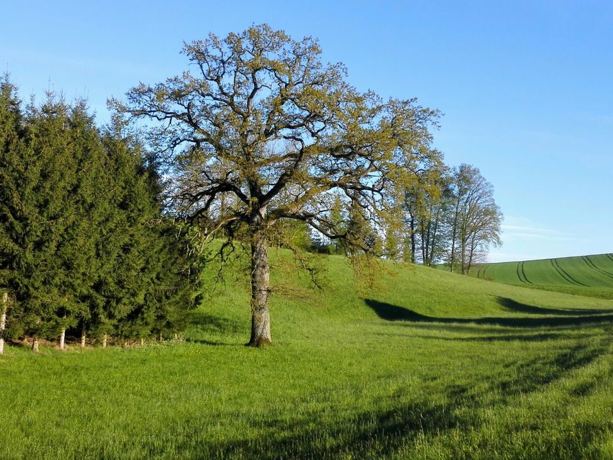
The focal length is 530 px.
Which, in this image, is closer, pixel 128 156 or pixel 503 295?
pixel 128 156

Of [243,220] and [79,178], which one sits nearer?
[79,178]

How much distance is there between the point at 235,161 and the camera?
64.3ft

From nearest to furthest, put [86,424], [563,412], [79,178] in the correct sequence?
[563,412], [86,424], [79,178]

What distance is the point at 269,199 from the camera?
21504mm

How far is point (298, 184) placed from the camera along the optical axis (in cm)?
2075

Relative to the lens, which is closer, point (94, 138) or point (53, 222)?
point (53, 222)

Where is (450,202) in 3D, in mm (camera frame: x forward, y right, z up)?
(73805, 19754, 3746)

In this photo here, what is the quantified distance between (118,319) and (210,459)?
13474 mm

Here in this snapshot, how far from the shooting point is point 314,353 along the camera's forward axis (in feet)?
67.9

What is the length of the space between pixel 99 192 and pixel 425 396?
42.3ft

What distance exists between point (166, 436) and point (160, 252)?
13270 millimetres

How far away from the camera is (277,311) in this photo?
34.9 m

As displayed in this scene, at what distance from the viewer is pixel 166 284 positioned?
70.1ft

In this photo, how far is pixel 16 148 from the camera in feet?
51.2

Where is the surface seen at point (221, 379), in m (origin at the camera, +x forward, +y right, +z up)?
(14.70, -2.38, -4.16)

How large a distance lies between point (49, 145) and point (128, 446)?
1211cm

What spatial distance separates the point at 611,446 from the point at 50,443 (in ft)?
25.5

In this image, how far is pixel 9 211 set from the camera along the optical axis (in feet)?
49.1

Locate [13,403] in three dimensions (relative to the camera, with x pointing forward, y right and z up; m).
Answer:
(10.74, -6.05, -3.58)

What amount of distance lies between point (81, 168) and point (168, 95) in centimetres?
472

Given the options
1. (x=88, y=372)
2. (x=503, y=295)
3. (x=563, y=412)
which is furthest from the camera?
(x=503, y=295)

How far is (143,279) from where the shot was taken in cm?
1998
